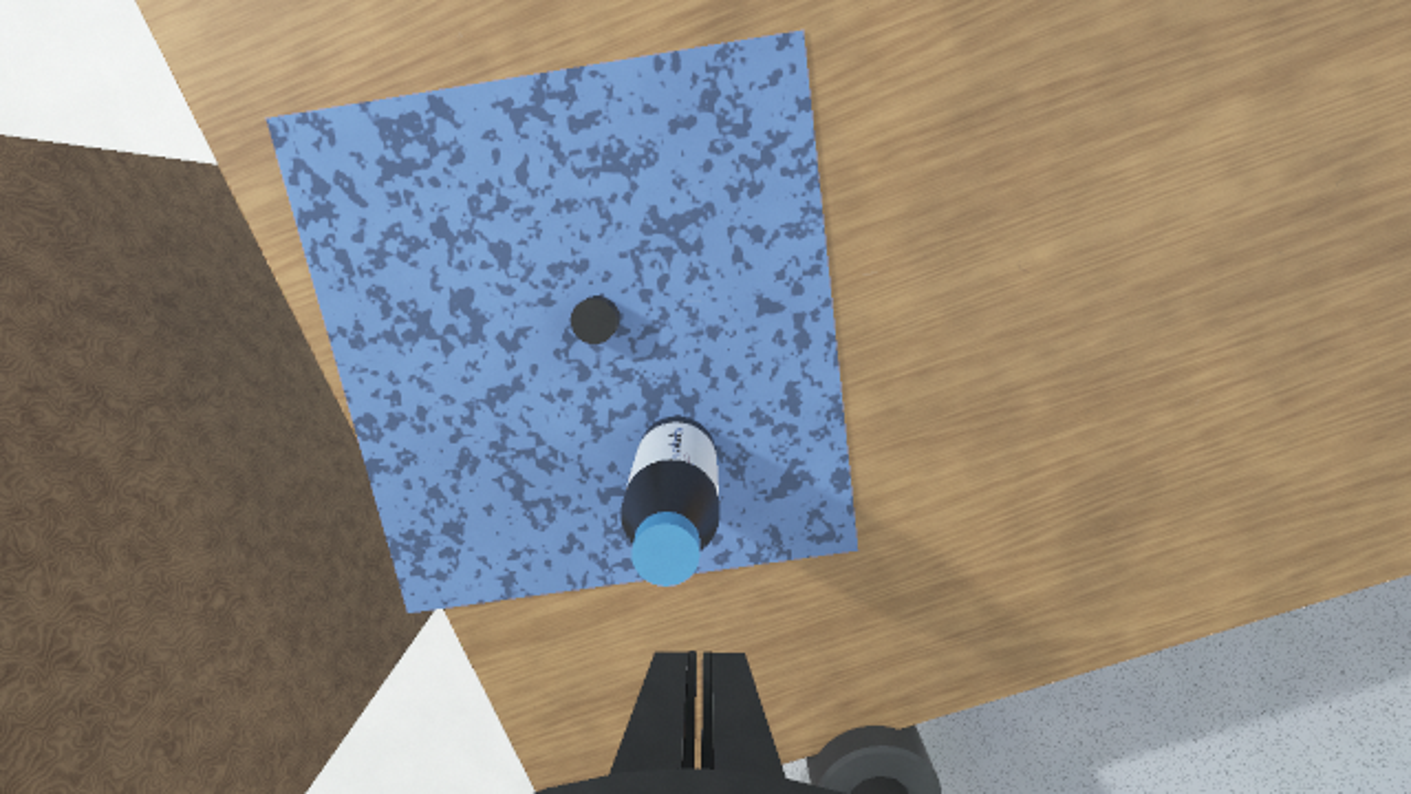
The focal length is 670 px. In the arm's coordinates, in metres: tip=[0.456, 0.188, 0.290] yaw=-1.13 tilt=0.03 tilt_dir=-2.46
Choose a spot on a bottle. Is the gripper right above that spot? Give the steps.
Bottle: at (671, 499)
Where the gripper would land: (701, 357)
Gap right in the image ~ -0.013 m
Gap up in the image ~ -0.047 m
Image right, in the arm's axes = (cos(yaw), sin(yaw)) = (cos(-1.13), sin(-1.13)) = (0.427, -0.904)
Image up, in the arm's axes = (-sin(yaw), cos(yaw)) = (0.904, 0.427)
Move = gap right * image right + gap up * image up = -0.013 * (0.427, -0.904) + (-0.047) * (0.904, 0.427) = (-0.048, -0.008) m
New position = tip + move = (0.456, 0.188) + (-0.048, -0.008) = (0.408, 0.180) m
Length of the move = sqrt((-0.048)**2 + (-0.008)**2) = 0.049 m
Lined up (within 0.02 m)? 0.049 >= 0.02, so no
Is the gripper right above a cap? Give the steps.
Cap: at (594, 320)
Where the gripper would land: (701, 357)
Gap right in the image ~ -0.063 m
Gap up in the image ~ 0.023 m
Image right, in the arm's axes = (cos(yaw), sin(yaw)) = (cos(-1.13), sin(-1.13)) = (0.427, -0.904)
Image up, in the arm's axes = (-sin(yaw), cos(yaw)) = (0.904, 0.427)
Move = gap right * image right + gap up * image up = -0.063 * (0.427, -0.904) + 0.023 * (0.904, 0.427) = (-0.006, 0.067) m
New position = tip + move = (0.456, 0.188) + (-0.006, 0.067) = (0.450, 0.255) m
Length of the move = sqrt((-0.006)**2 + 0.067**2) = 0.067 m
Lined up (within 0.02 m)? 0.067 >= 0.02, so no
